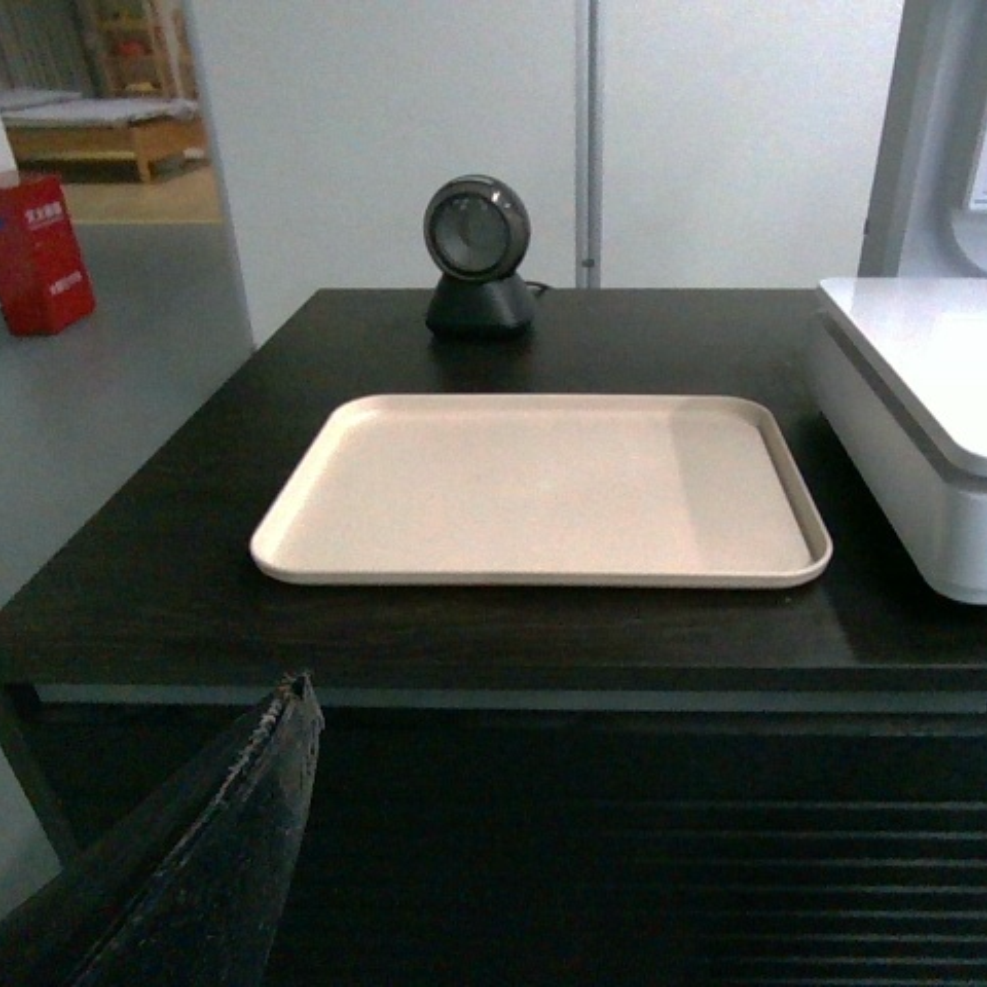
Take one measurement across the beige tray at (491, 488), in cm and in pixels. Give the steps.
Physical size: about 30.1 cm
Endpoints: (285, 487), (807, 492)
Apparent size = sqrt((807 - 285)^2 + (492 - 487)^2) = 522 px
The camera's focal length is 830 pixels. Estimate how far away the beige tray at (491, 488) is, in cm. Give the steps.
Distance from the camera = focal length * physical size / apparent size = 830 * 30.1 / 522 = 47.9 cm
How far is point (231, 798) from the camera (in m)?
0.078
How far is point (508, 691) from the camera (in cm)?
37.6
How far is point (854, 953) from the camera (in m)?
0.451
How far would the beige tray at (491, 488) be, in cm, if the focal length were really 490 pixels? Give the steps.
Distance from the camera = focal length * physical size / apparent size = 490 * 30.1 / 522 = 28.3 cm
